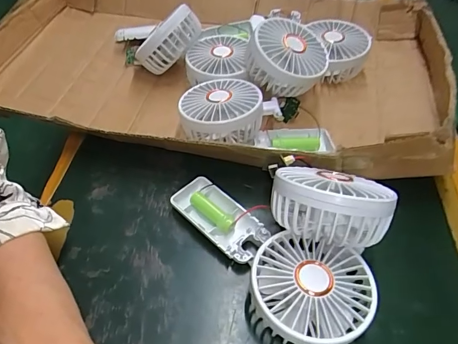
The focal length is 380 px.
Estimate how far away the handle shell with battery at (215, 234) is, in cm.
35.2
